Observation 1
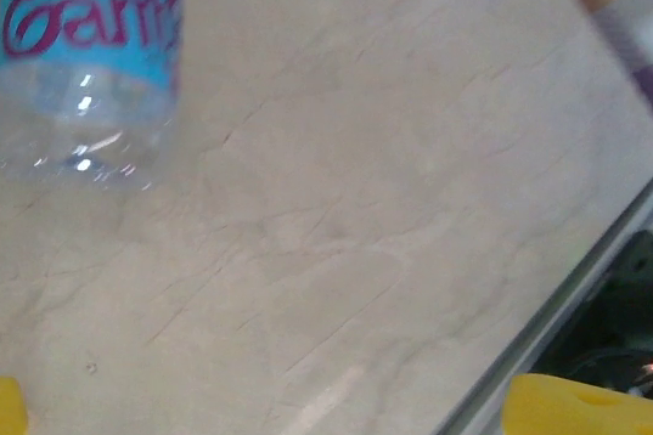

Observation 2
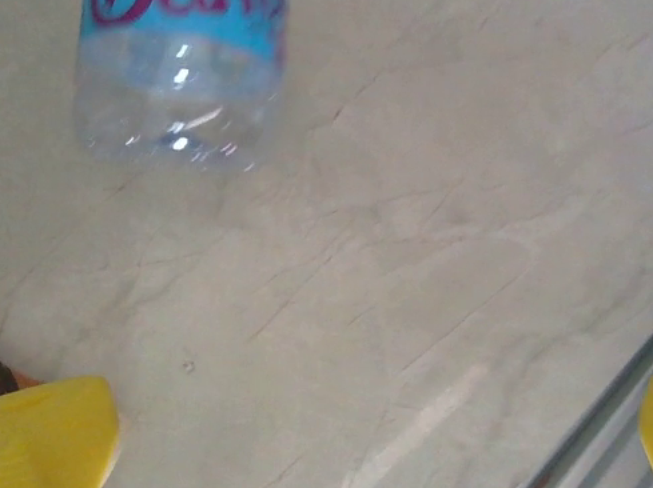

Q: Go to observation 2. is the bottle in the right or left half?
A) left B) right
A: A
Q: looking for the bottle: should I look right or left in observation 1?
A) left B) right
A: A
